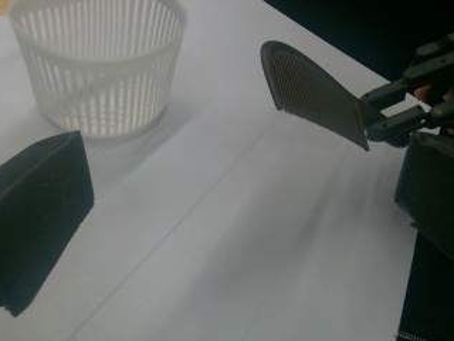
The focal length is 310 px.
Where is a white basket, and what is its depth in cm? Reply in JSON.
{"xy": [100, 46], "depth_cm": 30.5}
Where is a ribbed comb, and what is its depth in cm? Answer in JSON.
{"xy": [311, 95], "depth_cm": 17.3}
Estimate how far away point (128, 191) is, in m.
0.26
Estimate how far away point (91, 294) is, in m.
0.21
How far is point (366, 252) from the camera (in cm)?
29.9
